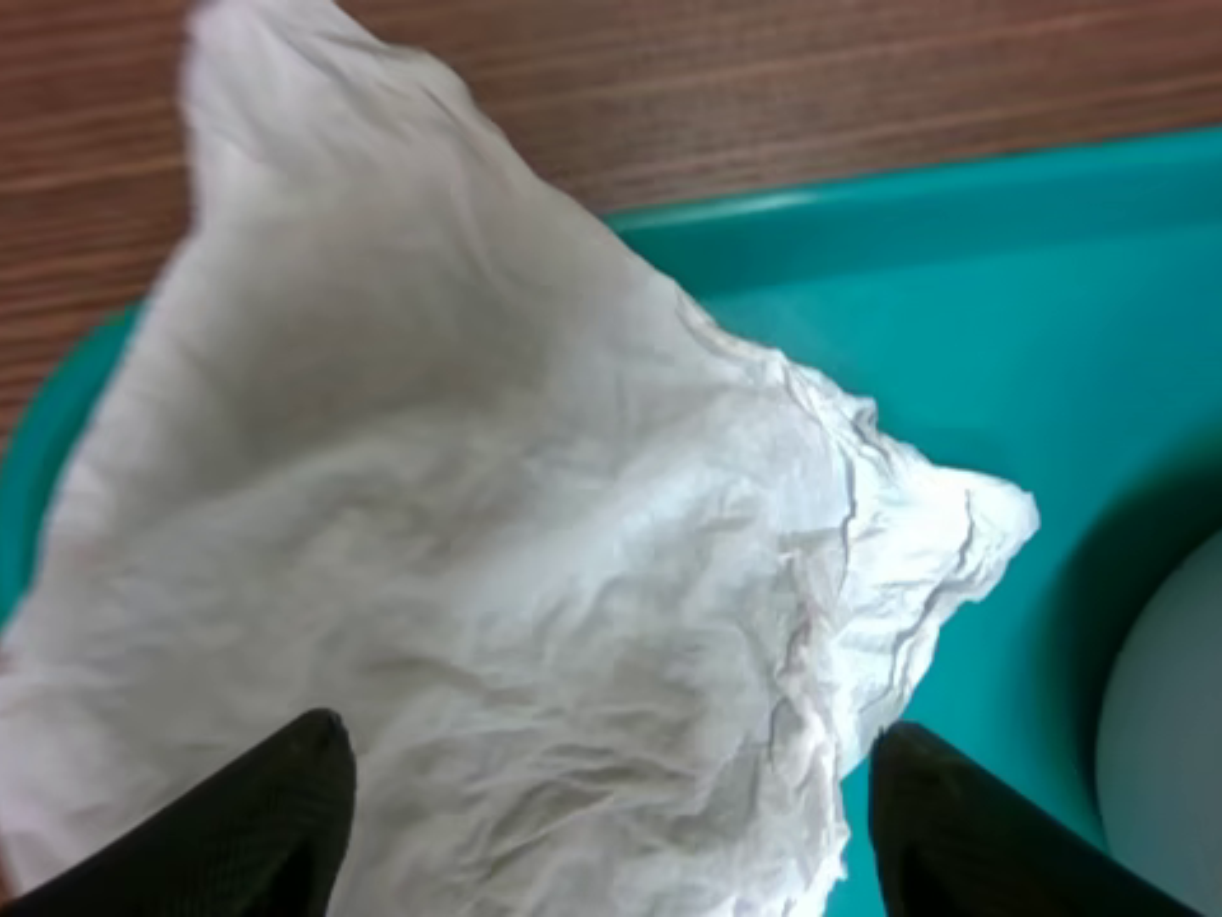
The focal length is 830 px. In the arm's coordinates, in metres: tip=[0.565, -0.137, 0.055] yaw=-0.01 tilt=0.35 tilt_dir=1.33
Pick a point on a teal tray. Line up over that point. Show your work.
Teal tray: at (1118, 317)
Where the gripper would land: (587, 626)
Error right in the image ≈ 0.097 m
Error up in the image ≈ 0.055 m
Image right, in the arm's axes = (cos(yaw), sin(yaw)) = (cos(-0.01), sin(-0.01)) = (1.000, -0.010)
Image up, in the arm's axes = (-sin(yaw), cos(yaw)) = (0.010, 1.000)
Move = error right × image right + error up × image up = 0.097 × (1.000, -0.010) + 0.055 × (0.010, 1.000) = (0.098, 0.054) m
Goal = tip + move = (0.565, -0.137) + (0.098, 0.054) = (0.663, -0.083) m
Length of the move = √(0.098² + 0.054²) = 0.112 m
Already lined up (within 0.02 m)? 0.112 ≥ 0.02, so no
